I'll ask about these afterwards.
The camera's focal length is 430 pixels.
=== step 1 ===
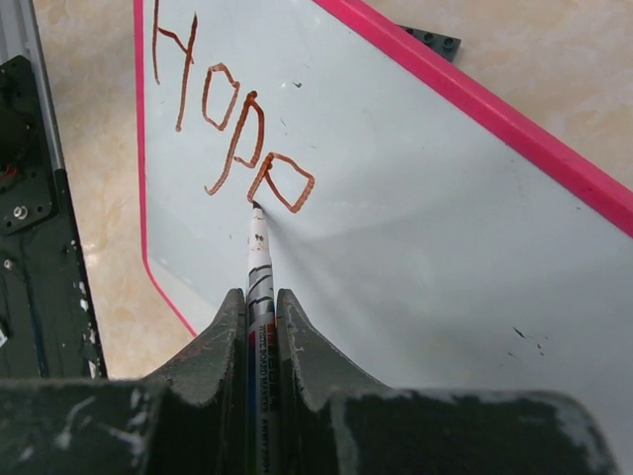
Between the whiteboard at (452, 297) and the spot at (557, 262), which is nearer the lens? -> spot at (557, 262)
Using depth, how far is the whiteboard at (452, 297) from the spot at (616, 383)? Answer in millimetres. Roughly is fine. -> 48
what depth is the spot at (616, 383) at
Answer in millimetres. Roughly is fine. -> 123
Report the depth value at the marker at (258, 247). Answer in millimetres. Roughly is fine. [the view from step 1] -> 161
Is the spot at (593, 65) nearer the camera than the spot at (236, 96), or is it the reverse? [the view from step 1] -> spot at (236, 96)
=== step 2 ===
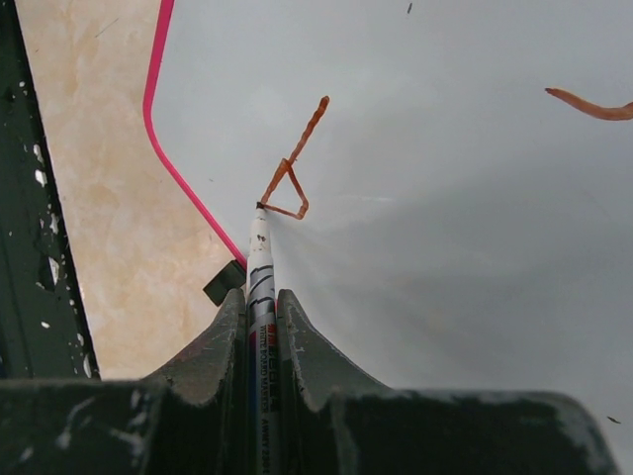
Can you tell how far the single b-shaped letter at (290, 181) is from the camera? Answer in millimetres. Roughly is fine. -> 167
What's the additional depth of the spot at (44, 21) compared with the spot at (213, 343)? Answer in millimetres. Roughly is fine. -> 172
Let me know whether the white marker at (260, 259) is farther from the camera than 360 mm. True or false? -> False.
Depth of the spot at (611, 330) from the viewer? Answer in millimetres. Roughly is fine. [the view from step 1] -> 118
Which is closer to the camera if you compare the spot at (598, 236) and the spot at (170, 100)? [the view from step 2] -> spot at (598, 236)
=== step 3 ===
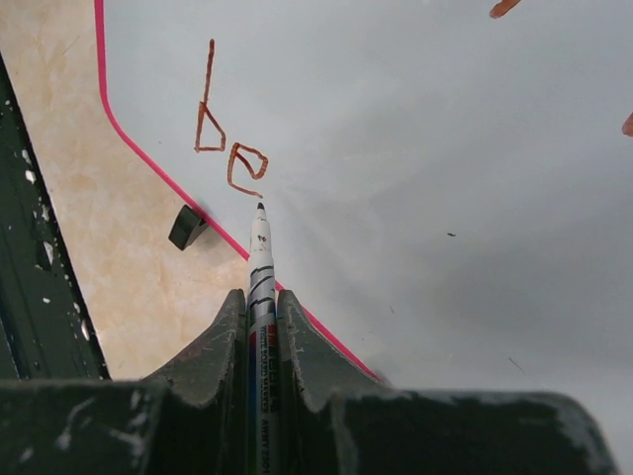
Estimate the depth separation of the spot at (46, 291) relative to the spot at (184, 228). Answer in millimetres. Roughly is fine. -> 48
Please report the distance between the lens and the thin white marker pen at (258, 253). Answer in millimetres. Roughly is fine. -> 155
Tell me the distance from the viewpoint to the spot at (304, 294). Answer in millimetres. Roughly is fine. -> 241
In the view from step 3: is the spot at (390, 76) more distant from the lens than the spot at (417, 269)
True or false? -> False.
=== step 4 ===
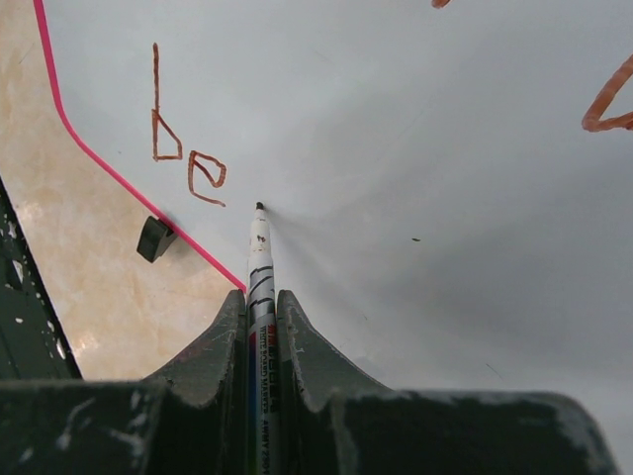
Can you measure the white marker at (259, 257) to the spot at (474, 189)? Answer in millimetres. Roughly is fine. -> 74
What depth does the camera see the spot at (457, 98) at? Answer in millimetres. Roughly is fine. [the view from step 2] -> 111
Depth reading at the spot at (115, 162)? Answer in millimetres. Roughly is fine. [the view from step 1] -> 407
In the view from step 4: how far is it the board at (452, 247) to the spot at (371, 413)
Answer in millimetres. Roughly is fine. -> 119
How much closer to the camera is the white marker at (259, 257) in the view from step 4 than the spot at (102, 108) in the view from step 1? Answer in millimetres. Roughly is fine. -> 269
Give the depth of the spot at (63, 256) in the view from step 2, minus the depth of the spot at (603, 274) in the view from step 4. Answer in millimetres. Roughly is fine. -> 138
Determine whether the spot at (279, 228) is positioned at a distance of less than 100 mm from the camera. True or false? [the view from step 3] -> False.
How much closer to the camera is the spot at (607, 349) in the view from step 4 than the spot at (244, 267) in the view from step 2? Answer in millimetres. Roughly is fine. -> 86
